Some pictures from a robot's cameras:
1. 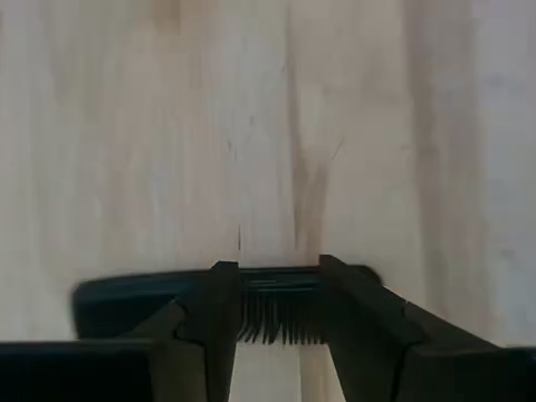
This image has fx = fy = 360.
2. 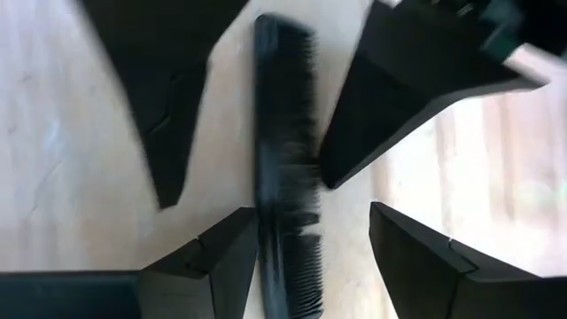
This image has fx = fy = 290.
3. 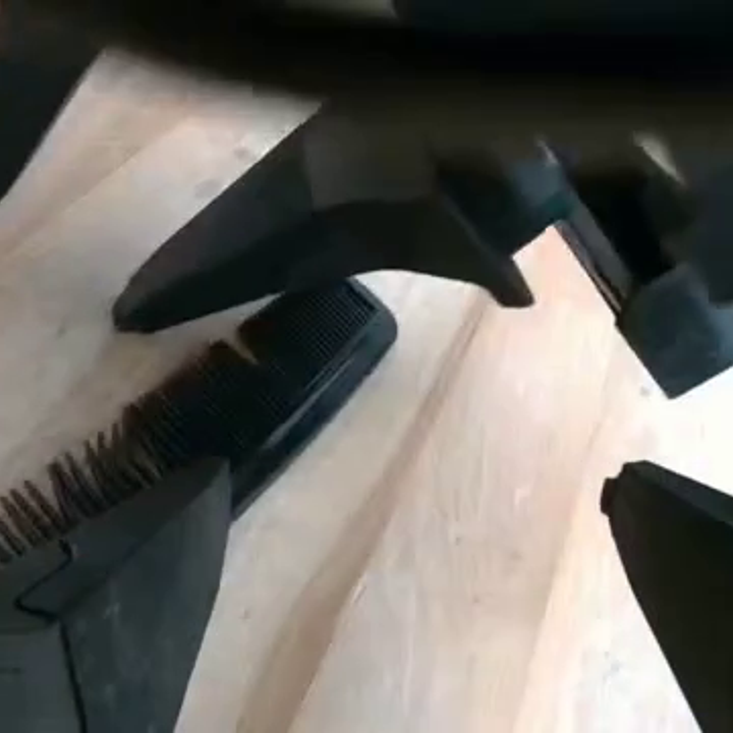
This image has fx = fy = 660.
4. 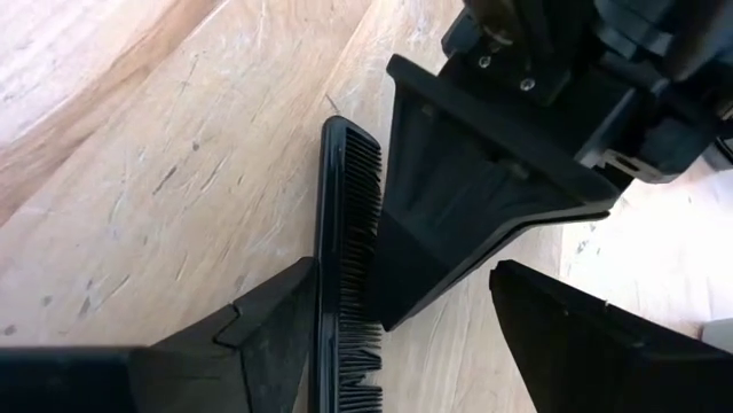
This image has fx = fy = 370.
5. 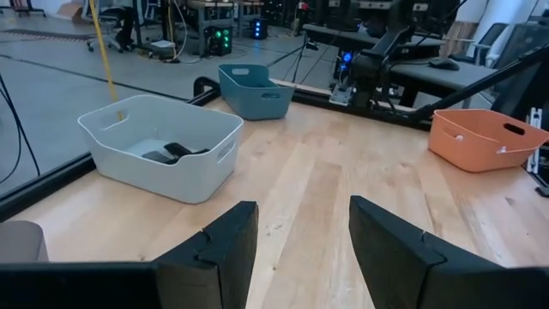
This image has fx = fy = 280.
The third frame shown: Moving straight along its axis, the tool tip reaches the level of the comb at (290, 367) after one inch.
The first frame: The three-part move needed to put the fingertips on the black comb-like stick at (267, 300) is zero inches left, one inch down and one inch forward.
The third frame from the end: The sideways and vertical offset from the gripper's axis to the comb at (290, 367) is one inch left and zero inches up.
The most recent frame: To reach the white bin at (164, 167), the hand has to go left.
